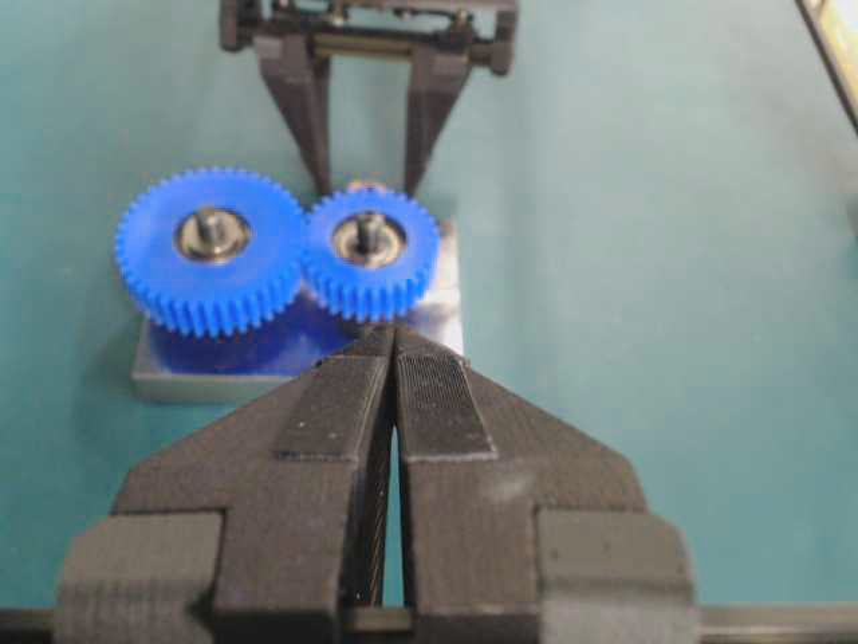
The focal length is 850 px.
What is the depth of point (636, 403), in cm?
40.8
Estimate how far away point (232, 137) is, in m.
0.505
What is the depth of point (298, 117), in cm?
42.2
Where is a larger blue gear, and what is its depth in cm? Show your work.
Pixel: (197, 298)
Opposite edges: (115, 253), (300, 253)
Size in pixels = 300 - 115 = 185 px
Actual size ≈ 7.9 cm
Distance = focal length * actual size / size in pixels = 850 * 7.9 / 185 = 36.3 cm
